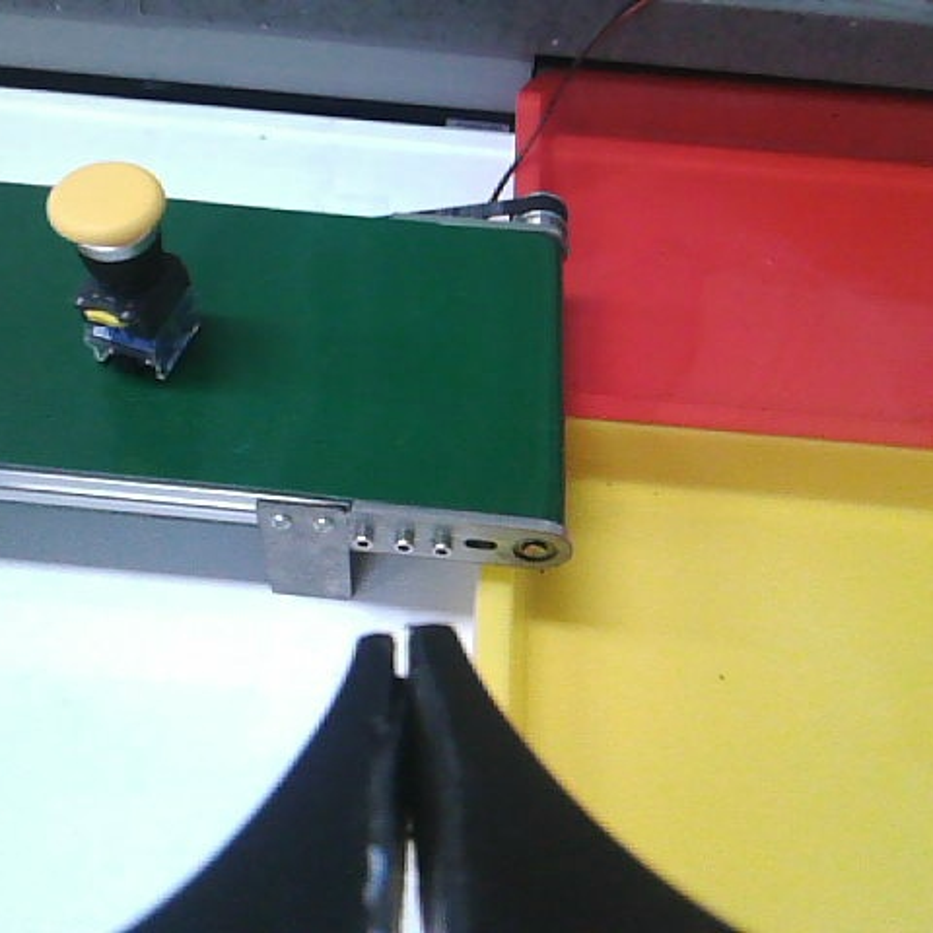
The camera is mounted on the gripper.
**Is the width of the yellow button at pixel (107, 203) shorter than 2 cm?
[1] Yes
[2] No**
2

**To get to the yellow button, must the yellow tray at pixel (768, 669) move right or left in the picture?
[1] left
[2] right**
1

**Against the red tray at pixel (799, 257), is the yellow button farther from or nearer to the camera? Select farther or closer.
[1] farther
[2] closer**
2

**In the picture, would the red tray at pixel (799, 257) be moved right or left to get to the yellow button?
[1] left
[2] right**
1

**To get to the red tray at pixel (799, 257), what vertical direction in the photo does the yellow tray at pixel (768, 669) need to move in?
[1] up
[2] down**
1

